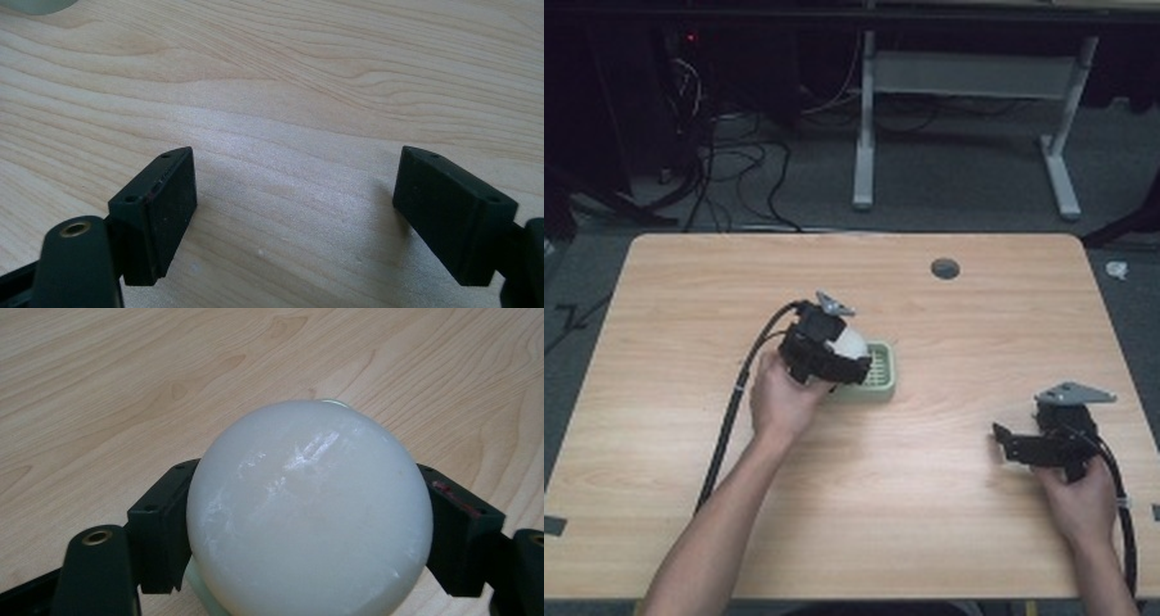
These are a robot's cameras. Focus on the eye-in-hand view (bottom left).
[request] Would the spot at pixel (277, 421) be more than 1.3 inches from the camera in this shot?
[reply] yep
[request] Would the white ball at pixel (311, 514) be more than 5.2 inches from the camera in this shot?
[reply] nope
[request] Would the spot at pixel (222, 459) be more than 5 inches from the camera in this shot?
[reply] nope
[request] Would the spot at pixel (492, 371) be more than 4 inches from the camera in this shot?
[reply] yep
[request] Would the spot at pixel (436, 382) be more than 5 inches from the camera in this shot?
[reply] yep
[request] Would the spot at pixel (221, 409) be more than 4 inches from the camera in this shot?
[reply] yep
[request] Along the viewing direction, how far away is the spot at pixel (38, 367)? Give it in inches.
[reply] around 8.2 inches
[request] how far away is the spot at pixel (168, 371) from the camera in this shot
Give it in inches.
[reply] around 8.3 inches
